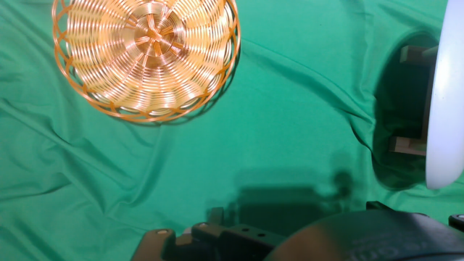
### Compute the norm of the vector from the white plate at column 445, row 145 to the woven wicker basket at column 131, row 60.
35.0cm

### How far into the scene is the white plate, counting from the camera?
26.9cm

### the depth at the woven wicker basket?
41.4cm

